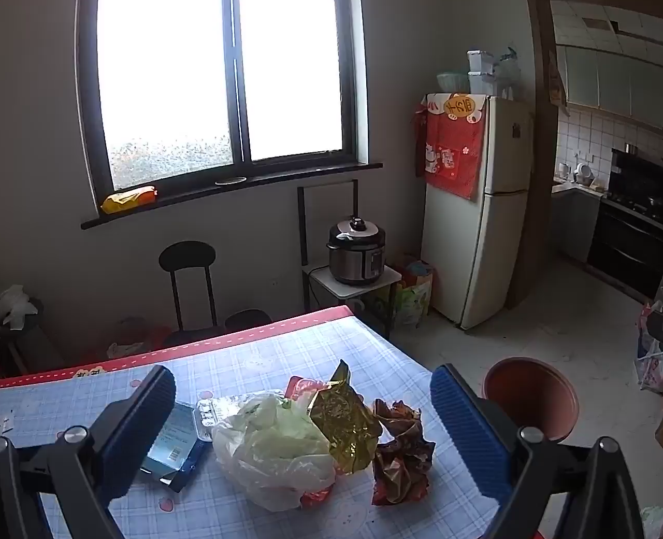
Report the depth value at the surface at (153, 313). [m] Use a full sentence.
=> Along the camera's viewing axis, the surface at (153, 313) is 1.37 meters out.
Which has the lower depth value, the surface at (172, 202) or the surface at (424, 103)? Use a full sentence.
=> Checking the surface at (172, 202) against the surface at (424, 103), the one with less depth is the surface at (172, 202).
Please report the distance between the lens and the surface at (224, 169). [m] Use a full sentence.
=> Relative to the camera, the surface at (224, 169) sits at a depth of 1.44 meters.
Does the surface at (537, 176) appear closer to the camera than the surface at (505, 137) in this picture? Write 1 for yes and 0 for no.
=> 0
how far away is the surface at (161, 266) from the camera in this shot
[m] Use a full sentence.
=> Seen from the camera, the surface at (161, 266) lies at a depth of 1.19 meters.
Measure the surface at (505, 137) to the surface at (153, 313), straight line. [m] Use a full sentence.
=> The estimated distance from the surface at (153, 313) to the surface at (505, 137) is 1.96 meters.
